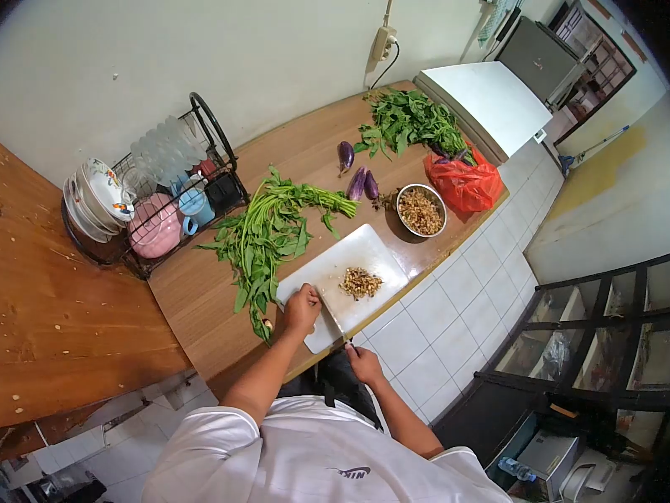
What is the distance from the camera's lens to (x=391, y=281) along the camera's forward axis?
30.39 inches

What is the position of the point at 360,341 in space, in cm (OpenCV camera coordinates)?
(15.3, 52.4, 143.7)

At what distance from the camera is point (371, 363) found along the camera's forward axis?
0.59 metres

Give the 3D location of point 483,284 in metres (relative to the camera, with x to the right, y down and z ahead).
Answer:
(1.090, 0.222, 1.640)

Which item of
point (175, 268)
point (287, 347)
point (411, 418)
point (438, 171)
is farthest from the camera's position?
point (438, 171)

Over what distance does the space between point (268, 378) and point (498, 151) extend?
1183mm

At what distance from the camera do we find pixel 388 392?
514 millimetres

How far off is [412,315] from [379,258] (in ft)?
2.90

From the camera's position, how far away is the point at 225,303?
69.2 cm

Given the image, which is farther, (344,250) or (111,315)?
(344,250)

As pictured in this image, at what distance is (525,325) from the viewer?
153.4 centimetres

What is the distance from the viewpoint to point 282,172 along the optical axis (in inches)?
32.16

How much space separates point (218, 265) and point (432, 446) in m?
0.73

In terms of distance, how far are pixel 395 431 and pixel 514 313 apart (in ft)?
5.88

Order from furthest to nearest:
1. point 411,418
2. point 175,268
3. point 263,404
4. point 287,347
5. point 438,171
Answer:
point 438,171 → point 175,268 → point 287,347 → point 411,418 → point 263,404

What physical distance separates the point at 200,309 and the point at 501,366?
184.3 centimetres

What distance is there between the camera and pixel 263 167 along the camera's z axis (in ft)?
2.67

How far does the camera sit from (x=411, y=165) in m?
0.90

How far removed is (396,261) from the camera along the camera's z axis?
79.3cm

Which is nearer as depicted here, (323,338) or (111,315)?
(111,315)

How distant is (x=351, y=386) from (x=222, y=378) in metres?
0.38

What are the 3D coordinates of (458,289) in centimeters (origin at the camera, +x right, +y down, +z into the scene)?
(86.4, 25.4, 162.5)
